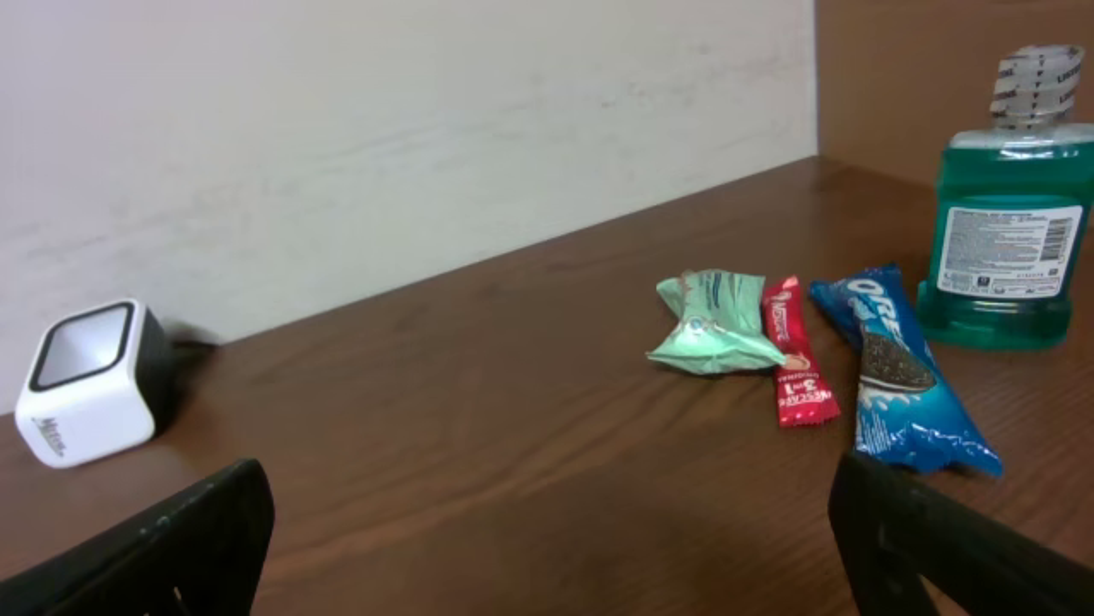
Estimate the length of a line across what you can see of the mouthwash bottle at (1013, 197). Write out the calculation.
Actual size ≈ 17.3 cm
Endpoints: (987, 347), (1041, 47)
Size in the image = √((1041 - 987)² + (347 - 47)²) = 305 px
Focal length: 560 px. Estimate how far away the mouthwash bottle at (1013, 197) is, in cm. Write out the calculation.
Distance from the camera = focal length × actual size / size in the image = 560 × 17.3 / 305 = 31.8 cm
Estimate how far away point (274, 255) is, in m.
0.565
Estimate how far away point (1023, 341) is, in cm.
33.7
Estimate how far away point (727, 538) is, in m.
0.273
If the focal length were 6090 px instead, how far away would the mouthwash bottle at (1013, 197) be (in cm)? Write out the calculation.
Distance from the camera = focal length × actual size / size in the image = 6090 × 17.3 / 305 = 345.4 cm
